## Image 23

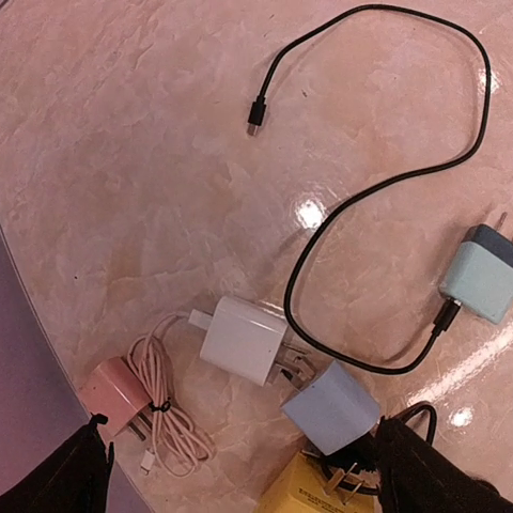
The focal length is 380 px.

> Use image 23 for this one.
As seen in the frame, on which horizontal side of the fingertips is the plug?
right
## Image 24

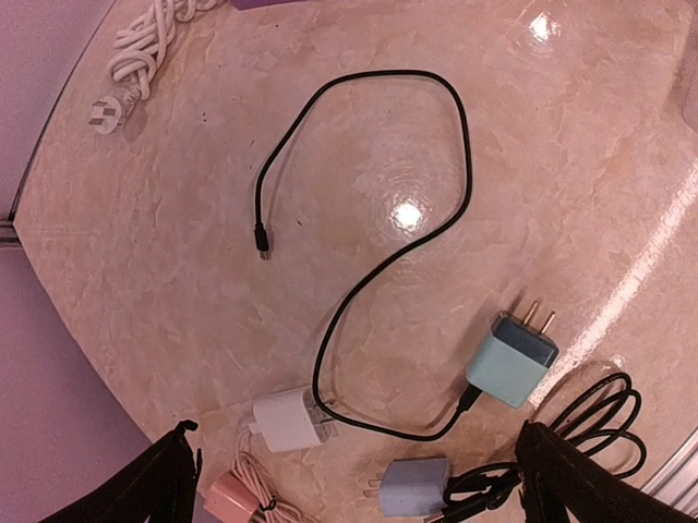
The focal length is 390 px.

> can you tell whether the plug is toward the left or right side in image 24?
right
